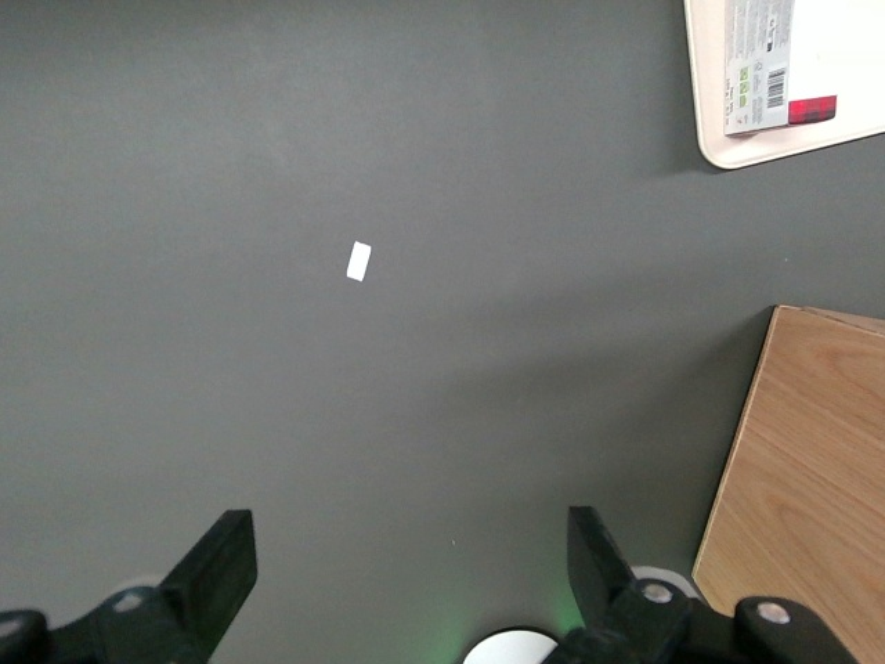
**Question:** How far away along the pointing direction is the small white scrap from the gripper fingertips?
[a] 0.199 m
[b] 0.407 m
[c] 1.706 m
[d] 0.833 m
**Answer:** b

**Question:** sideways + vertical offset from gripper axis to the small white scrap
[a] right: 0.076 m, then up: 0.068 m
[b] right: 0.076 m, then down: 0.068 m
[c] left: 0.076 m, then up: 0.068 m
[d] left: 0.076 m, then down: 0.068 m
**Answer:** c

